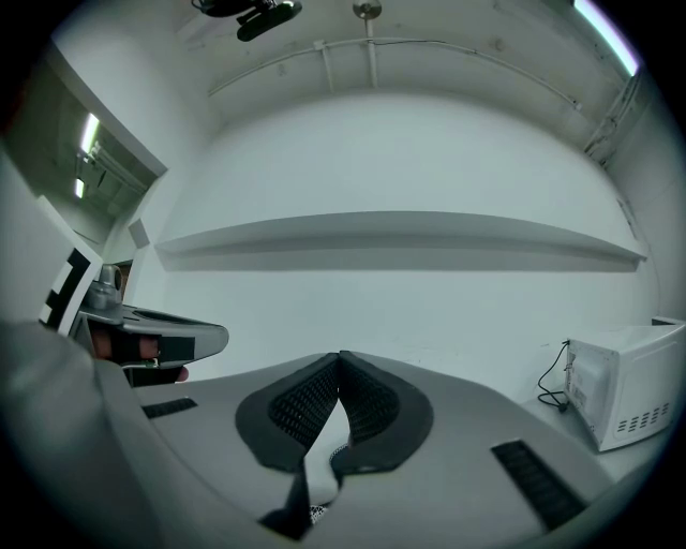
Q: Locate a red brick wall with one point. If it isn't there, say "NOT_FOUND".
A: NOT_FOUND
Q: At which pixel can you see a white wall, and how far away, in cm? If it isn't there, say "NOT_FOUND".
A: (407, 290), 53.5 centimetres
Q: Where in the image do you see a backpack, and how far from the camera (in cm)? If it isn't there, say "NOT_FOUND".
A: NOT_FOUND
